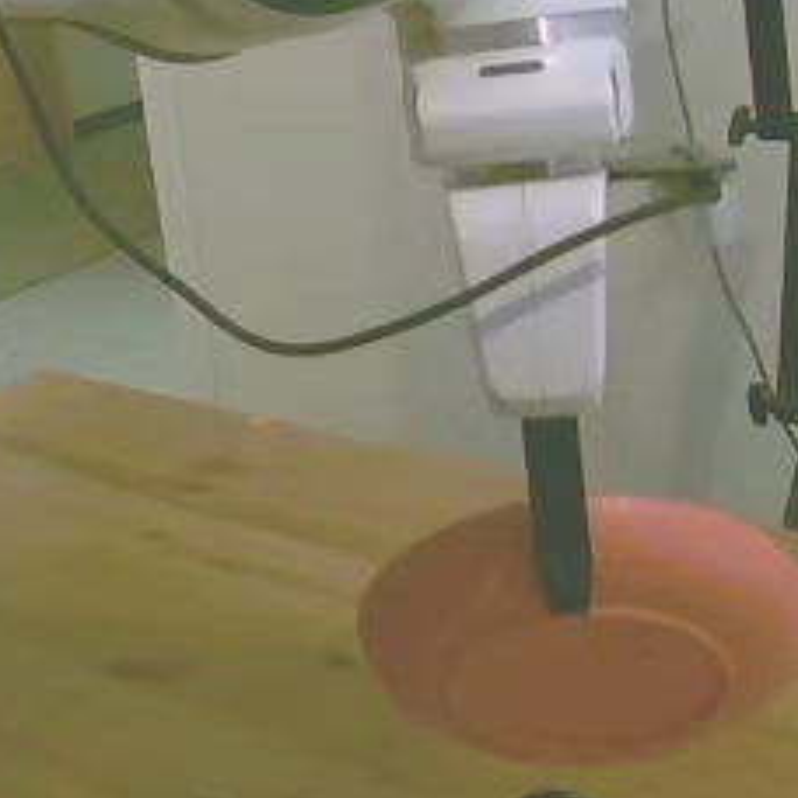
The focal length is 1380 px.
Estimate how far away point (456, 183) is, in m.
0.45
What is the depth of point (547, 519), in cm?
52.3
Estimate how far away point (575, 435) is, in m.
0.51
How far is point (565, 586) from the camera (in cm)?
53.0
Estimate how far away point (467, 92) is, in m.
0.46
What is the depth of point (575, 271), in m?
0.43
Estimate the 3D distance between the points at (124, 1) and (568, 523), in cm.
26.1
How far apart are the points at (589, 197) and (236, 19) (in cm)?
12.9
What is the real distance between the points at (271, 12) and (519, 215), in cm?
10.2
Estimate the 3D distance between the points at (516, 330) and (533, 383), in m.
0.02
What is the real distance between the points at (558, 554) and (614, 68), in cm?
19.0
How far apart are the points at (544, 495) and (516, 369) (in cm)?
11.0
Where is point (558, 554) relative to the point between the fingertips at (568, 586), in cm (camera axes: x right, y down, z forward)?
-0.7, -1.5, -1.1
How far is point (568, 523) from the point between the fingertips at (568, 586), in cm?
3.3
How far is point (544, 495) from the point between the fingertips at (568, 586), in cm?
4.5
